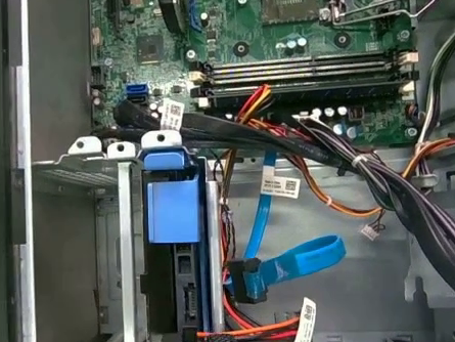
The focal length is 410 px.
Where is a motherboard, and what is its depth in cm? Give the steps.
Pixel: (196, 26)
Opposite edges: (92, 46), (413, 46)
Apparent size = 413 - 92 = 321 px
Physical size ≈ 24.3 cm
Depth = focal length × physical size / apparent size = 410 × 24.3 / 321 = 31.0 cm
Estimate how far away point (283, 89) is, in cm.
27.9
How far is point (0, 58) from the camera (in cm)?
16.9
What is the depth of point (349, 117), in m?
0.291
